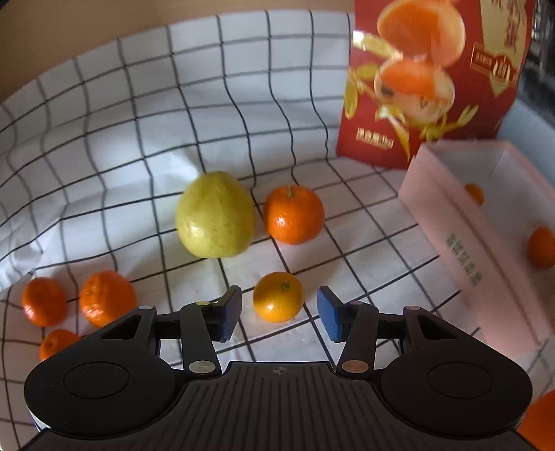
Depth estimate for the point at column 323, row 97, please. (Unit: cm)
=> approx. 27.6 cm
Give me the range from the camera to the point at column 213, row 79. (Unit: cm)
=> approx. 22.4 cm
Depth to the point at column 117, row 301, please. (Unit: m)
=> approx. 0.153 m
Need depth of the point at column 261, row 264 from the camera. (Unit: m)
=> approx. 0.205 m
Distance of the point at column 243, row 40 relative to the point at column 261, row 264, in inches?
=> approx. 8.3 in
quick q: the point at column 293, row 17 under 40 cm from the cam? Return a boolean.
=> true
